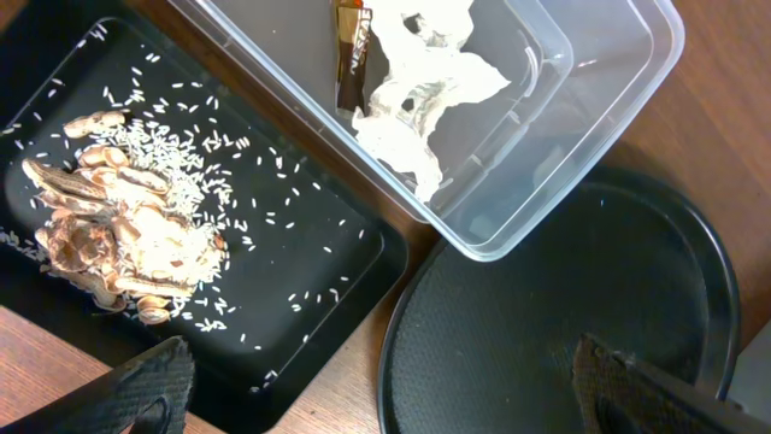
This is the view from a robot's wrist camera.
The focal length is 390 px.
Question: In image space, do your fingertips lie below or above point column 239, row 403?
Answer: Above

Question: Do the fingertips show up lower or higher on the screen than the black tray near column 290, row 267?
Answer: Lower

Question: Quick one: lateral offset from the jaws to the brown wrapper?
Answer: Left 1.0 inches

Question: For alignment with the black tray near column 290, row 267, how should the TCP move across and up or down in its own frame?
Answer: Left 2.9 inches; down 3.7 inches

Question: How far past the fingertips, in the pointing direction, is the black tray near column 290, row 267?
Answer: 7.3 inches

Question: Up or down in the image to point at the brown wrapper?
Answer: Up

